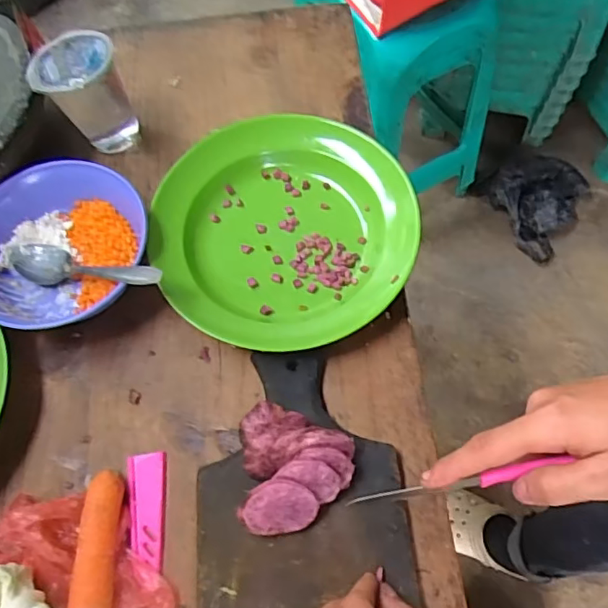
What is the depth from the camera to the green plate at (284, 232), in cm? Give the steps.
Edges: (147, 236), (421, 236)
Real size across the view ≈ 22.4 cm
Size in pixels = 421 - 147 = 274 px
Focal length ≈ 560 px
Distance = focal length · real size / size in pixels = 560 · 22.4 / 274 = 45.8 cm
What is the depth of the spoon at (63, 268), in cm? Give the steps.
Edges: (15, 270), (161, 270)
Real size across the view ≈ 11.6 cm
Size in pixels = 161 - 15 = 146 px
Distance = focal length · real size / size in pixels = 560 · 11.6 / 146 = 44.5 cm
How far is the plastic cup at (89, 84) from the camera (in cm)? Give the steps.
Edges: (66, 32), (107, 153)
Real size across the view ≈ 11.4 cm
Size in pixels = √((107 - 66)² + (153 - 32)²) = 128 px
Distance = focal length · real size / size in pixels = 560 · 11.4 / 128 = 49.9 cm
